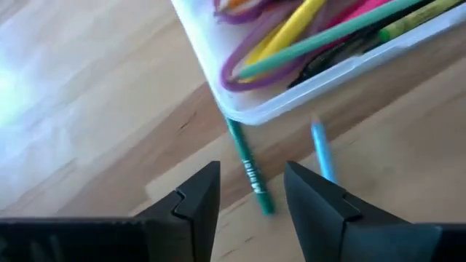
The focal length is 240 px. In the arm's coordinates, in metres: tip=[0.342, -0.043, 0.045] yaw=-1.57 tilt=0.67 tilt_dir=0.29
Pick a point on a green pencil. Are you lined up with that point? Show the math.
Green pencil: pixel (249, 171)
Where the gripper would land, going straight down: (266, 181)
Gap right in the picture ≈ -0.010 m
Gap up in the picture ≈ 0.007 m
Picture right, in the arm's axes = (cos(yaw), sin(yaw)) = (cos(-1.57), sin(-1.57)) = (0.001, -1.000)
Picture up, in the arm's axes = (-sin(yaw), cos(yaw)) = (1.000, 0.001)
Move = gap right * picture right + gap up * picture up = -0.010 * (0.001, -1.000) + 0.007 * (1.000, 0.001) = (0.007, 0.010) m
Goal = tip + move = (0.342, -0.043) + (0.007, 0.010) = (0.349, -0.033) m
Distance to move = sqrt(0.007^2 + 0.010^2) = 0.012 m
Lined up (within 0.02 m)? 0.012 < 0.02, so yes
